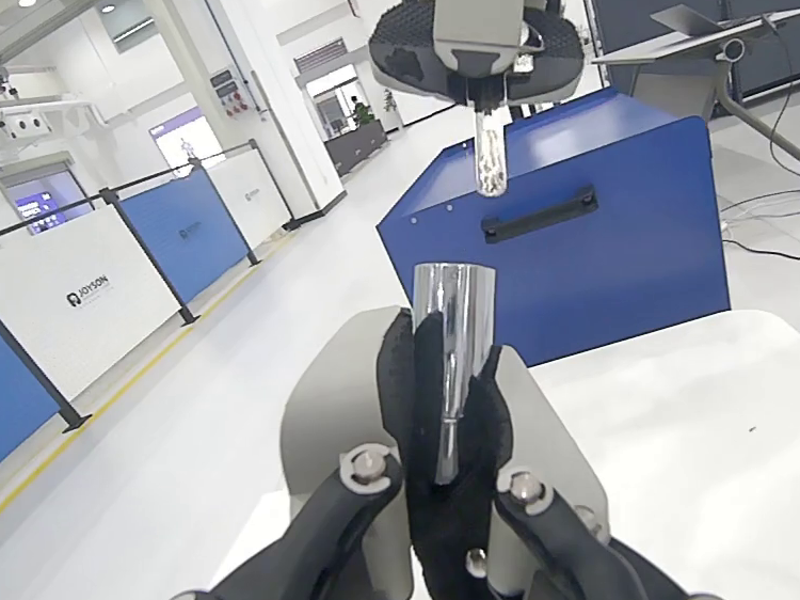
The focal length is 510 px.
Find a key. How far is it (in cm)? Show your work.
Location: (492, 155)
Endpoints: (489, 111), (492, 197)
Size in the image = √((492 - 489)² + (197 - 111)²) = 86 px
True size ≈ 2.2 cm
Depth = focal length · true size / size in the image = 510 · 2.2 / 86 = 13.0 cm
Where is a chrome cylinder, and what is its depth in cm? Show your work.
Location: (456, 322)
Endpoints: (449, 483), (454, 263)
Size in the image = √((454 - 449)² + (483 - 263)²) = 220 px
True size ≈ 4.9 cm
Depth = focal length · true size / size in the image = 510 · 4.9 / 220 = 11.4 cm
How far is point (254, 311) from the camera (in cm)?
385.3
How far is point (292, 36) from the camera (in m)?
6.092
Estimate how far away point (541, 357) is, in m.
0.708
